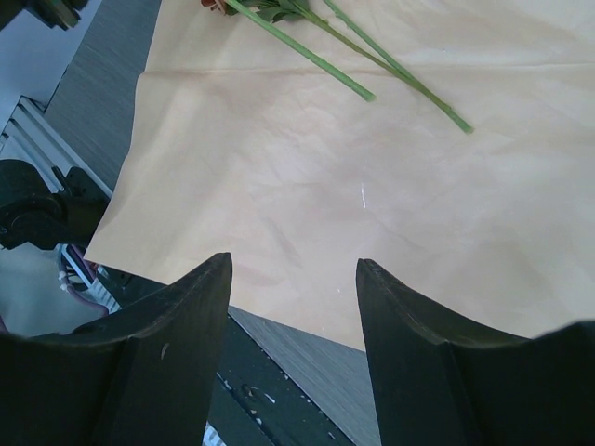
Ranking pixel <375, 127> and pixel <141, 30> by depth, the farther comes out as pixel <141, 30>.
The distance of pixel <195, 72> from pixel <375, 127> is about 24.5 cm.
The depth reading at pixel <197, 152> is 43.4 cm.
